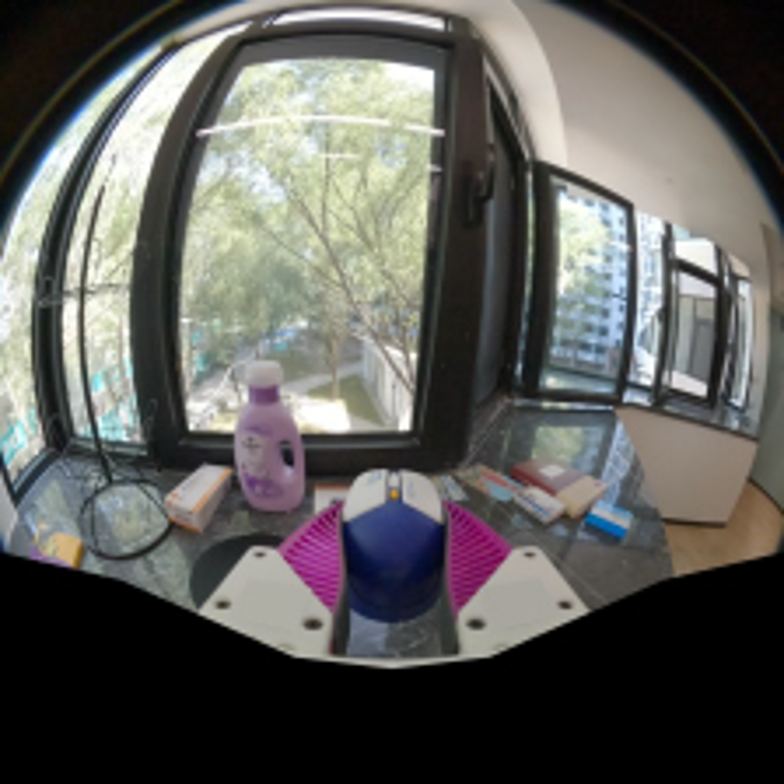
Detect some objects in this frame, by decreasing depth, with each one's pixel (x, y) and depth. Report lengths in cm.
small blue box: [603, 516], 47.2 cm
purple detergent bottle: [260, 428], 46.2 cm
orange and white box: [197, 498], 42.6 cm
black round mat: [208, 572], 32.9 cm

